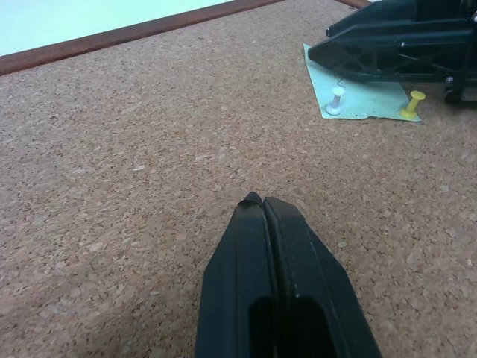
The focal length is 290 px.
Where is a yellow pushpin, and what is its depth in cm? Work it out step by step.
Location: (408, 113)
Endpoints: (405, 118), (419, 91)
Size in pixels = sqrt((419 - 405)^2 + (118 - 91)^2) = 30 px
Real size ≈ 1.4 cm
Distance = focal length * real size / size in pixels = 290 * 1.4 / 30 = 13.5 cm
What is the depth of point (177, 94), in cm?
15.0
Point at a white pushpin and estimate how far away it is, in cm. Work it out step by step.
Location: (333, 108)
Endpoints: (331, 114), (341, 87)
Size in pixels = sqrt((341 - 331)^2 + (114 - 87)^2) = 29 px
Real size ≈ 1.4 cm
Distance = focal length * real size / size in pixels = 290 * 1.4 / 29 = 14.0 cm
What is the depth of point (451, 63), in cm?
13.6
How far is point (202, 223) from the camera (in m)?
0.10
